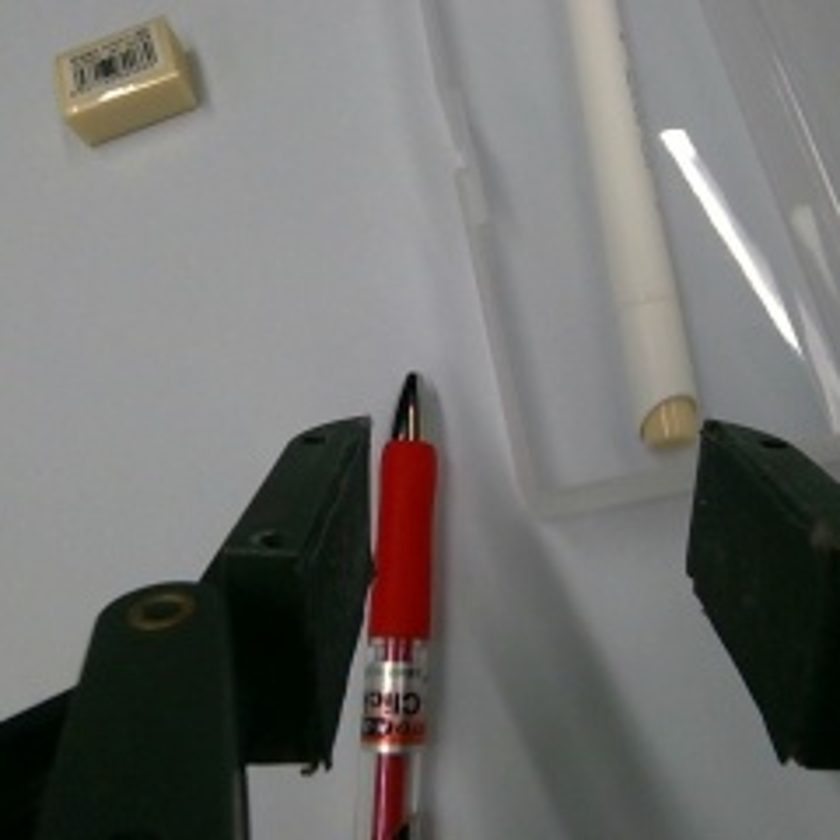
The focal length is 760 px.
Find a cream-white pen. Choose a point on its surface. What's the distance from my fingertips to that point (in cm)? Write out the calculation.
Where the fingertips would meet: pixel (517, 464), depth ≈ 11.2 cm
Cream-white pen: pixel (642, 271), depth ≈ 16.1 cm
Ahead = object depth − fingertip depth = 16.1 − 11.2 = 4.9 cm
Right of the fingertips ≈ 3.0 cm
Down from the fingertips ≈ -3.8 cm
Straight-line distance = √(ahead² + right² + down²) = √(4.9² + 3.0² + (-3.8)²) = 6.9 cm
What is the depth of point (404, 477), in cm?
15.0
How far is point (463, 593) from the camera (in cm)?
15.1
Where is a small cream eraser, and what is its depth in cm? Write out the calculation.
Location: (127, 89)
Edges: (59, 106), (183, 58)
Apparent size = √((183 − 59)² + (106 − 58)²) = 133 px
Real size ≈ 3.4 cm
Depth = focal length × real size / apparent size = 760 × 3.4 / 133 = 19.4 cm
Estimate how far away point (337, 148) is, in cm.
19.3
